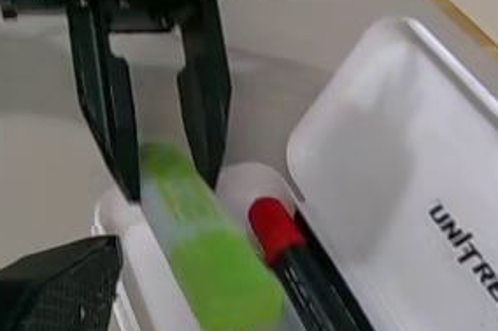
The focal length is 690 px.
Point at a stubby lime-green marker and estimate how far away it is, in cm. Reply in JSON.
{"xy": [232, 293], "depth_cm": 21.7}
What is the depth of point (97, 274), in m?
0.093
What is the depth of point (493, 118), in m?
0.246
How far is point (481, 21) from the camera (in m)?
0.487
